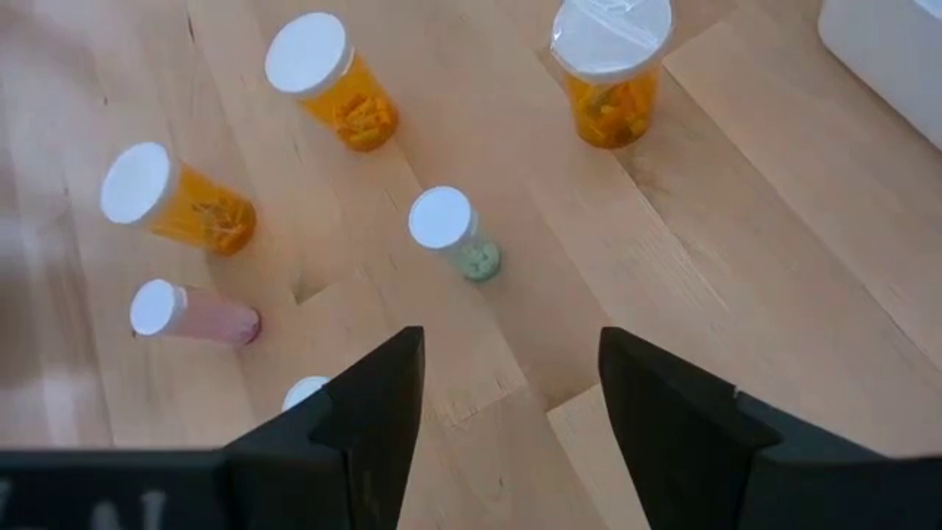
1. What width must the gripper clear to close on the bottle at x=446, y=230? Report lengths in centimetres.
~2.1cm
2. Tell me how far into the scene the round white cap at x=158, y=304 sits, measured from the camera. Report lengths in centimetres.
~21.9cm
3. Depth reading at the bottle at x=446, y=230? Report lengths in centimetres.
~18.6cm
